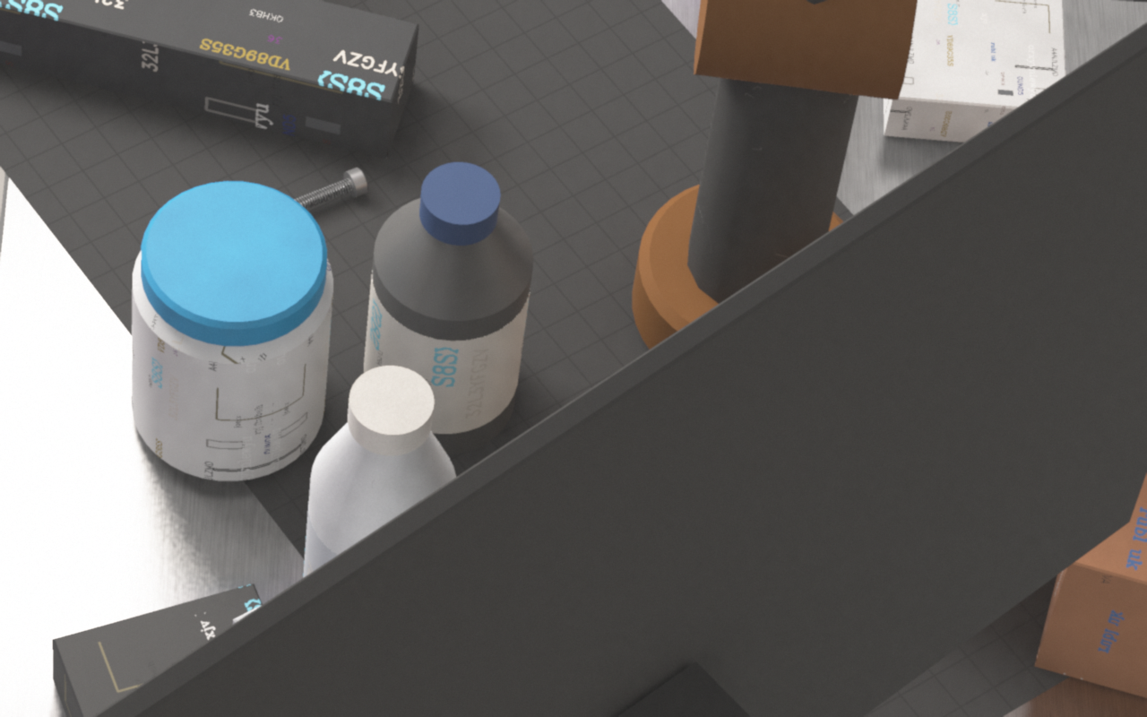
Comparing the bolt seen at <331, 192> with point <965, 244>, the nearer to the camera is point <965, 244>.
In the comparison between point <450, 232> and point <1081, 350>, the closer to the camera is point <1081, 350>.
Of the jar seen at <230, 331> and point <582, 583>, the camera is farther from the jar seen at <230, 331>.
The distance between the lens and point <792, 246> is 170 cm.
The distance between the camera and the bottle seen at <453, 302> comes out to 164 cm.
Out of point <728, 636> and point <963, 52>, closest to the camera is point <728, 636>.
